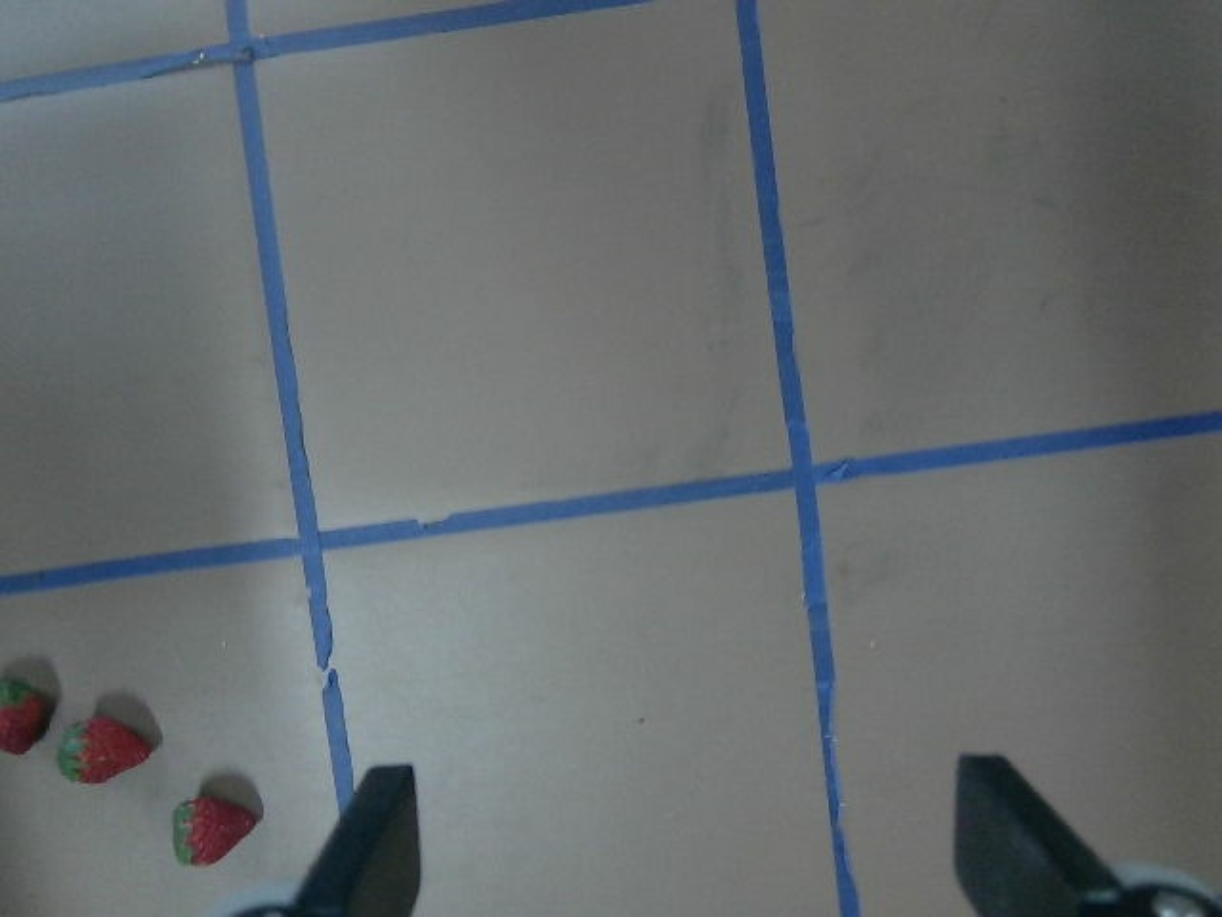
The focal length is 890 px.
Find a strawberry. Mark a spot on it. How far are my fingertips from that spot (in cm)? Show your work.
Where the fingertips would meet: pixel (681, 780), depth ≈ 16.0 cm
Strawberry: pixel (100, 746), depth ≈ 42.2 cm
Ahead = object depth - fingertip depth = 42.2 - 16.0 = 26.2 cm
Right of the fingertips ≈ -25.7 cm
Down from the fingertips ≈ 7.8 cm
Distance = sqrt(ahead^2 + right^2 + down^2) = sqrt(26.2^2 + (-25.7)^2 + 7.8^2) = 37.5 cm
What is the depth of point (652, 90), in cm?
42.2
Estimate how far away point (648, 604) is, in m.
0.437
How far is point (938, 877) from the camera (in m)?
0.443
